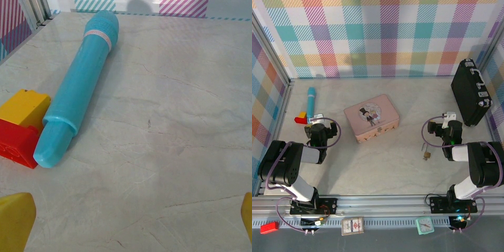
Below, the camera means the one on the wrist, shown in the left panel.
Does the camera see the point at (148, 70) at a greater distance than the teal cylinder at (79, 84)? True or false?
True

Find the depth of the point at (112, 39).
Around 0.268 m

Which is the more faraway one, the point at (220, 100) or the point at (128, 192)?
The point at (220, 100)

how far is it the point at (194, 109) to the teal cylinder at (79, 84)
Around 0.119 m

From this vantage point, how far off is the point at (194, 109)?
Around 0.211 m

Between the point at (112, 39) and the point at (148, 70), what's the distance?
Around 0.063 m

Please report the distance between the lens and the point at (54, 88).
Around 0.252 m

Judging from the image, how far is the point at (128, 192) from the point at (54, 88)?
Around 0.160 m

